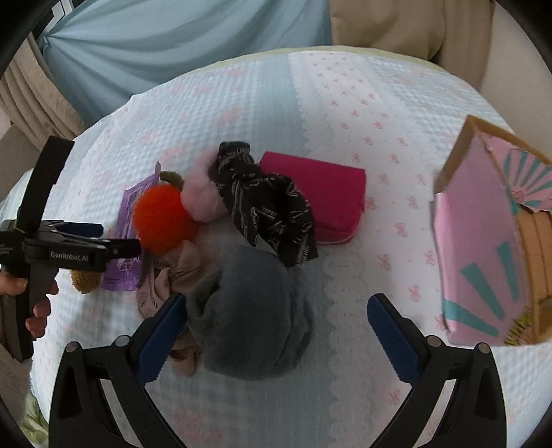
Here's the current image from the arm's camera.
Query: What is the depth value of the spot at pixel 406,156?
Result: 18.4 cm
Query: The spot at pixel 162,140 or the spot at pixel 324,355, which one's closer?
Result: The spot at pixel 324,355
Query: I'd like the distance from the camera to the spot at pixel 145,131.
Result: 29.1 cm
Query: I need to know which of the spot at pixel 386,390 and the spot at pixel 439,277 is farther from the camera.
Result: The spot at pixel 439,277
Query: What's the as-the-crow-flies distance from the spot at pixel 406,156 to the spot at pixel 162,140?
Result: 32.5 cm
